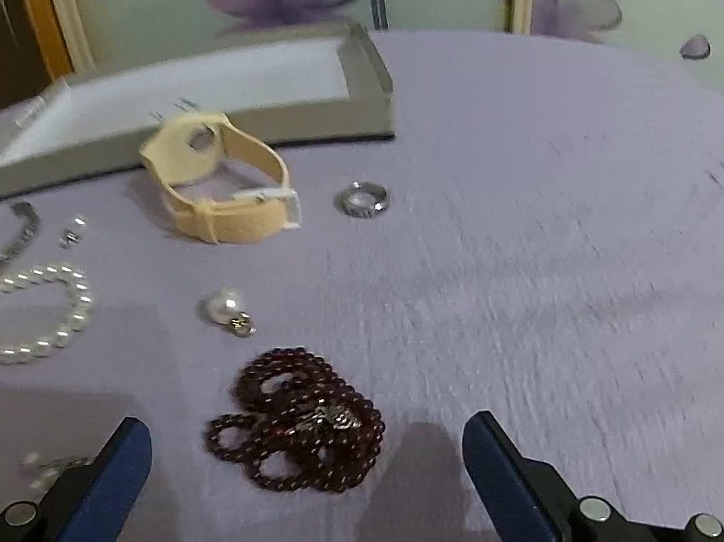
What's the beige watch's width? approx. 5.5 centimeters
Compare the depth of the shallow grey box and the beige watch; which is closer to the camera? the beige watch
